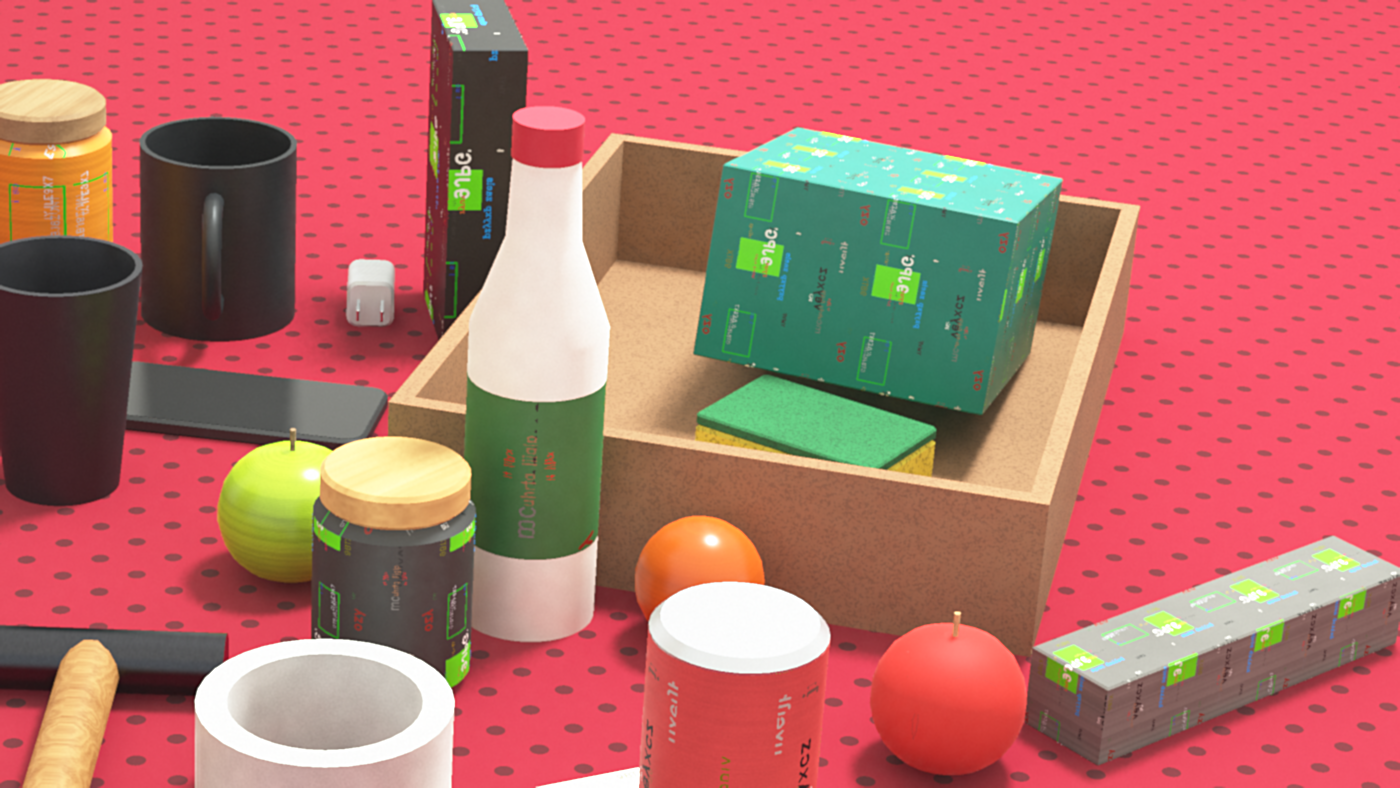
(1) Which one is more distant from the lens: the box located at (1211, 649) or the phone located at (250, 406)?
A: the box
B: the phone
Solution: B
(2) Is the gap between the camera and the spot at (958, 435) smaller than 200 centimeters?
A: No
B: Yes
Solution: B
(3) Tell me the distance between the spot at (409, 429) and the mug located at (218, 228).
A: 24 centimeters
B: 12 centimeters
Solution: A
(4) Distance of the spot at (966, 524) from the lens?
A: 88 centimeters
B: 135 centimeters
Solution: B
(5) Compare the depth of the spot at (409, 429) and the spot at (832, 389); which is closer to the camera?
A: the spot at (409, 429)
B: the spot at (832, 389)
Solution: A
